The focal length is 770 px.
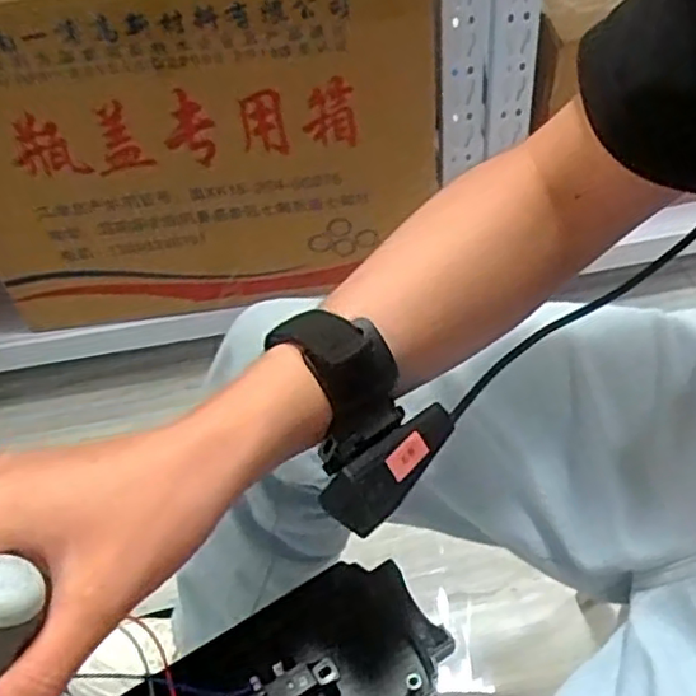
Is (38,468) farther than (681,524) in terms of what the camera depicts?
No

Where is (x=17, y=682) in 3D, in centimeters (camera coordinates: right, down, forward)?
(-10.6, 10.8, 25.5)

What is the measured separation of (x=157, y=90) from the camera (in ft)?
2.884

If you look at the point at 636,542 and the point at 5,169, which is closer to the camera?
the point at 636,542

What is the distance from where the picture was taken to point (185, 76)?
867 mm

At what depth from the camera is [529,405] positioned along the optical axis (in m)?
0.475

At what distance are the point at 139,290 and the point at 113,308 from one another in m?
0.056

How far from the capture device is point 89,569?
0.874 ft

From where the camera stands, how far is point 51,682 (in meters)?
0.257

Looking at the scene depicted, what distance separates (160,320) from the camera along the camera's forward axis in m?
1.185

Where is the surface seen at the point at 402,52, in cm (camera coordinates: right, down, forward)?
(6.3, -32.3, 86.9)

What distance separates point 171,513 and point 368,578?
0.162m

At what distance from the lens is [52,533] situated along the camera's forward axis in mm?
269

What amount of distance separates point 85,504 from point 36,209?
2.584 feet

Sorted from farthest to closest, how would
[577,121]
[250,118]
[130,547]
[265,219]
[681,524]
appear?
[265,219] > [250,118] > [681,524] > [577,121] > [130,547]

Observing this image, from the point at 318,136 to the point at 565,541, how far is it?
24.69 inches

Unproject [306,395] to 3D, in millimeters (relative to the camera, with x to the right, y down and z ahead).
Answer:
(-16, 20, 316)

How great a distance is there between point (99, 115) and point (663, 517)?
739 millimetres

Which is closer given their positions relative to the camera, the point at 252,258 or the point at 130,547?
the point at 130,547

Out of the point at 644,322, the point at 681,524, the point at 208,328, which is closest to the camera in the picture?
the point at 681,524

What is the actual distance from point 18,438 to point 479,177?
1.101 m

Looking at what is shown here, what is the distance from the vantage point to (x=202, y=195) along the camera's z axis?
0.997m

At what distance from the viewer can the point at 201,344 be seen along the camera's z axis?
1247mm
